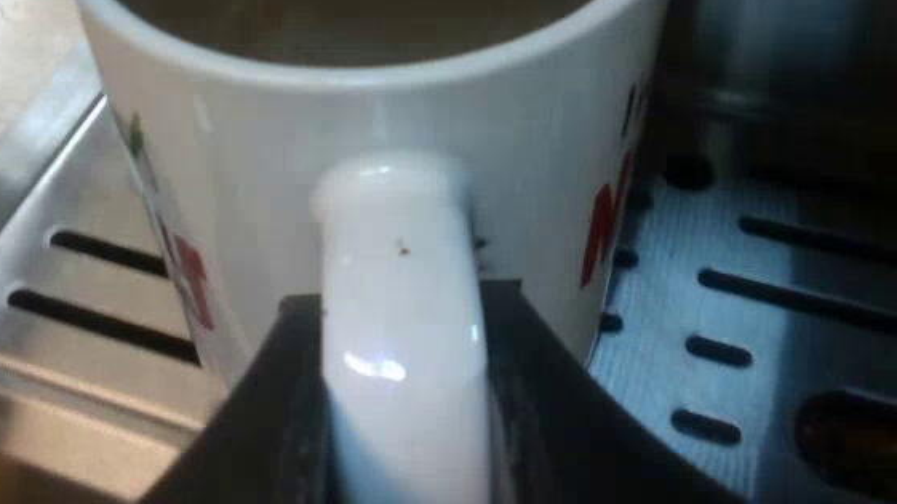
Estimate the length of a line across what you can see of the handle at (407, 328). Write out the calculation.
True size ≈ 1.5 cm
Opposite edges: (323, 334), (482, 324)
Size in the image = sqrt((482 - 323)^2 + (334 - 324)^2) = 159 px
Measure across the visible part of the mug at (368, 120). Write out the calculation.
True size ≈ 7.6 cm
Opposite edges: (97, 65), (628, 173)
Size in the image = sqrt((628 - 97)^2 + (173 - 65)^2) = 542 px
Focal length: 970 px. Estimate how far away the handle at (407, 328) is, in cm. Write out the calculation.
Distance from the camera = focal length * true size / size in the image = 970 * 1.5 / 159 = 9.2 cm
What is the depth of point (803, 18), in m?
0.200
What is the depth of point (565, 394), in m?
0.083
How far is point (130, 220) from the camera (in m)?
0.215
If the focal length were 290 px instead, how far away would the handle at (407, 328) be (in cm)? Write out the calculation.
Distance from the camera = focal length * true size / size in the image = 290 * 1.5 / 159 = 2.7 cm
